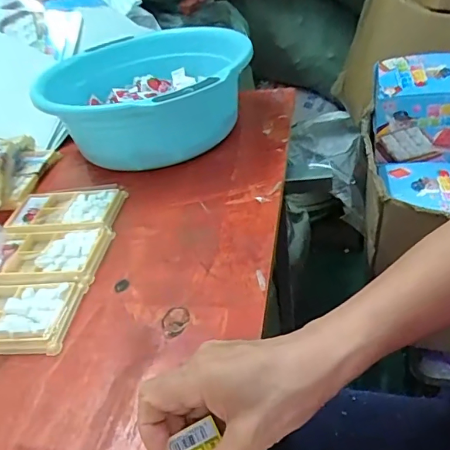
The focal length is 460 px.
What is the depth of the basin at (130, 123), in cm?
65.3
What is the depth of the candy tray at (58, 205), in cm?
54.1
